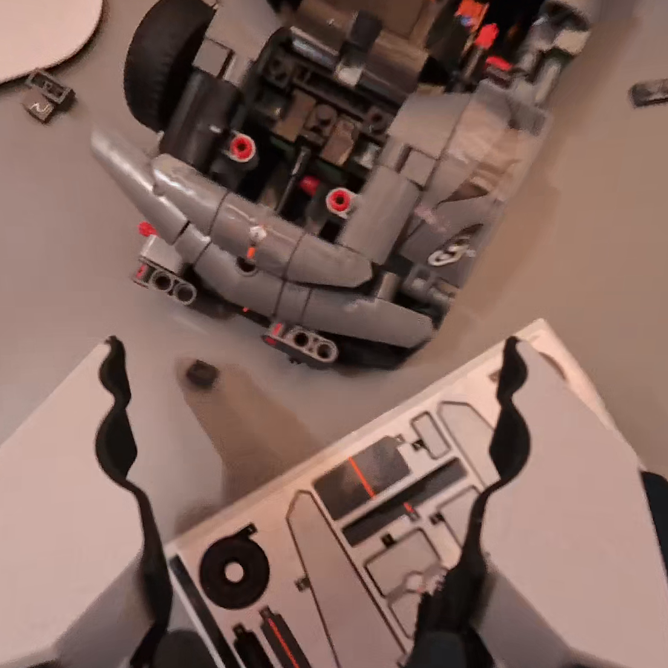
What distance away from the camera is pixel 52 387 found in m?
0.17

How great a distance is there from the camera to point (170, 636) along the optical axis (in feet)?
0.19

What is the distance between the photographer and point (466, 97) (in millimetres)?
147

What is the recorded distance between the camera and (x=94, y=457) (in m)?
0.08

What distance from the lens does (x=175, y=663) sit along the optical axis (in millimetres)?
53

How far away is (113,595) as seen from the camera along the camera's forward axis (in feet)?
0.20

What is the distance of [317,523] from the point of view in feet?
0.53

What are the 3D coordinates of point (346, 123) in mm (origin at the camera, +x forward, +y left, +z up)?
(150, -3, 61)

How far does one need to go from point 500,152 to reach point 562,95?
0.09 meters

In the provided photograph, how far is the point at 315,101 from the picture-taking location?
151mm

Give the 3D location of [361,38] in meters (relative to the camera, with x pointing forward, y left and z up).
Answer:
(0.147, -0.007, 0.082)

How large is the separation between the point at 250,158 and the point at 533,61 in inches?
3.61

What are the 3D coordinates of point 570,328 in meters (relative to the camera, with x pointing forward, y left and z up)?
(0.184, -0.086, 0.001)

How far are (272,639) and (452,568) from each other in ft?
0.21

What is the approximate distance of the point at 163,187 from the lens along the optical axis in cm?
13.9
